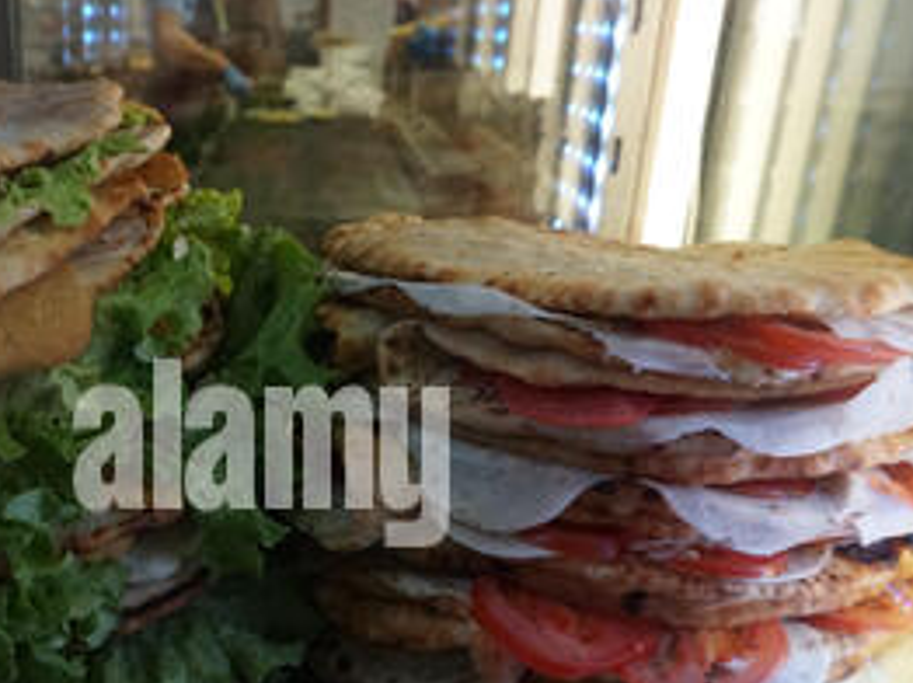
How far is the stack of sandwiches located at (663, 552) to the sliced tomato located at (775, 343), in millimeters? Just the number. 68
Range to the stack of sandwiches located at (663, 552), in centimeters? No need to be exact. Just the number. 40
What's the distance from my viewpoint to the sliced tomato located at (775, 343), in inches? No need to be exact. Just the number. 15
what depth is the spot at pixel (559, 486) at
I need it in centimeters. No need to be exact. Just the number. 40
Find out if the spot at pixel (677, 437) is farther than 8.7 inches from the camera Yes.
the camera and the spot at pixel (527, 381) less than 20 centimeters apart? No.
